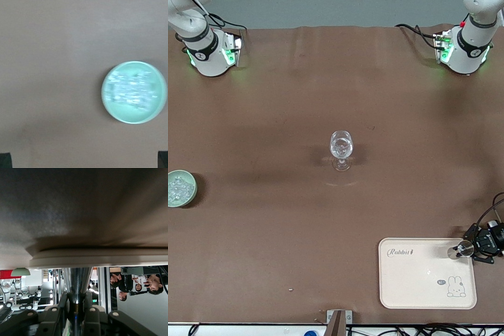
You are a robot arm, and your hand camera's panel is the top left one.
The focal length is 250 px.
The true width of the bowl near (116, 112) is 0.142 m.
